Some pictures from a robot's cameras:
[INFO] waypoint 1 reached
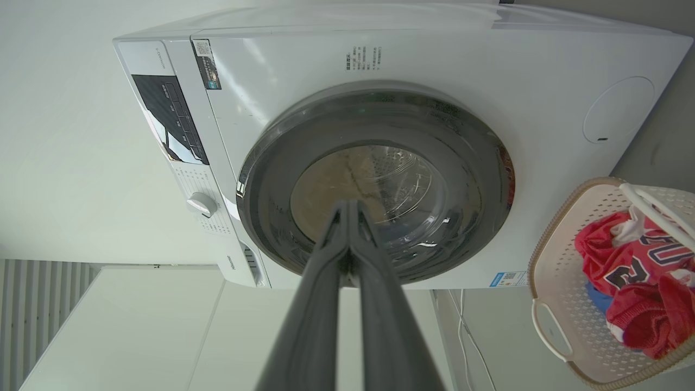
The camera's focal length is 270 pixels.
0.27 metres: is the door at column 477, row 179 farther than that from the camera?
yes

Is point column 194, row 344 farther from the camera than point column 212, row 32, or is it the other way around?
point column 194, row 344

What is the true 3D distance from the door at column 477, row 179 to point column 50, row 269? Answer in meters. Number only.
2.436

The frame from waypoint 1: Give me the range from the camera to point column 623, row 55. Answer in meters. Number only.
0.356

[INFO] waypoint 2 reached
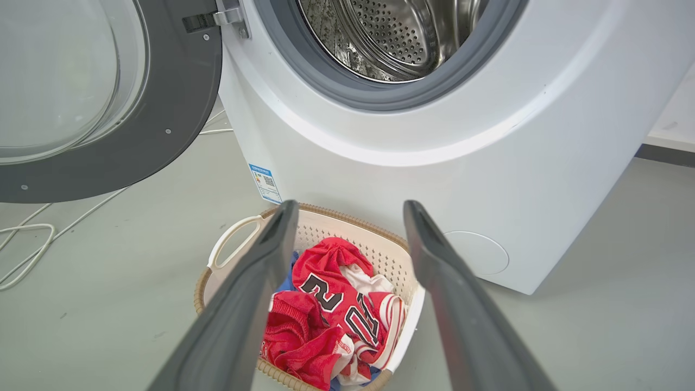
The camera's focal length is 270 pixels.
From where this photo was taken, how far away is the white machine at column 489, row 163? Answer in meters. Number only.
0.330

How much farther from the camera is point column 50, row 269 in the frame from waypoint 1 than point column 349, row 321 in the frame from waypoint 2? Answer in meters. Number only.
1.217

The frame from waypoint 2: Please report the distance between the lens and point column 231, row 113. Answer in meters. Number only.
0.526

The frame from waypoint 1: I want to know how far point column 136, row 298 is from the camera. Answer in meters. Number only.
1.291

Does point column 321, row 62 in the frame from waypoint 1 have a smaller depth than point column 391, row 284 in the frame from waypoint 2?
yes

